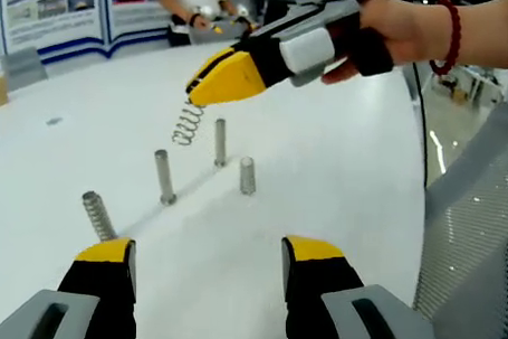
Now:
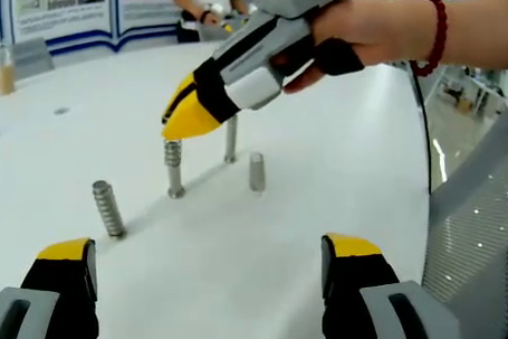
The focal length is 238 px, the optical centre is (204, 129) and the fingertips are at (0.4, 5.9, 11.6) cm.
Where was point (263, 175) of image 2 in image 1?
[253, 178]
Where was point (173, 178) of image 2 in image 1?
[165, 185]
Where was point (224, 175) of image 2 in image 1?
[215, 179]
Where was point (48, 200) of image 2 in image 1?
[44, 212]
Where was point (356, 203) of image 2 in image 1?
[349, 200]
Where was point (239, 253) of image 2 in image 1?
[230, 257]
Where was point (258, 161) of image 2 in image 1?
[248, 165]
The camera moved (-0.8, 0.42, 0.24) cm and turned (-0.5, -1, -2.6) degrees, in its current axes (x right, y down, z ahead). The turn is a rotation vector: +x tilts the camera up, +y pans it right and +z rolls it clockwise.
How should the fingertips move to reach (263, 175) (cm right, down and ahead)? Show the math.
In image 1: (253, 178)
Lens distortion: small
With the camera's turn undone = (253, 178) rotated by (0.5, 1, 2.6) degrees = (255, 178)
Parallax in x = 255 - 263 = -8 px, too small to triangulate
Depth ≈ 24.6 cm
Right of the camera ≈ 6.3 cm
Down from the camera ≈ 5.0 cm
Offset = (right, down, depth) - fingertips = (6.3, 5.0, 24.6) - (0.4, 5.9, 11.6) = (5.9, -0.9, 13.0) cm
Is that point where the fingertips would close? no
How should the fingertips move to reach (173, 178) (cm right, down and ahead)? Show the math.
In image 1: (165, 185)
Lens distortion: small
With the camera's turn undone = (165, 185) rotated by (0.5, 1, 2.6) degrees = (167, 181)
Parallax in x = 167 - 173 = -6 px, too small to triangulate
Depth ≈ 21.8 cm
Right of the camera = (x - centre x) * depth / focal length = (173 - 204) * 21.8 / 238 = -2.8 cm
Down from the camera = (y - centre y) * depth / focal length = (178 - 129) * 21.8 / 238 = 4.5 cm
Offset = (right, down, depth) - fingertips = (-2.8, 4.5, 21.8) - (0.4, 5.9, 11.6) = (-3.2, -1.4, 10.2) cm
Is that point where the fingertips would close? no
